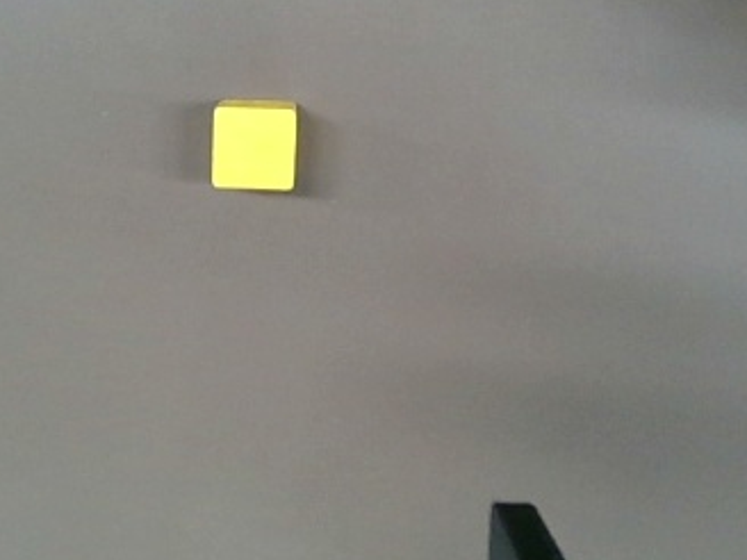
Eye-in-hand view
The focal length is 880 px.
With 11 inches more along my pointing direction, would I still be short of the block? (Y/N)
Y
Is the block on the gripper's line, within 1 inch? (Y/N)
N
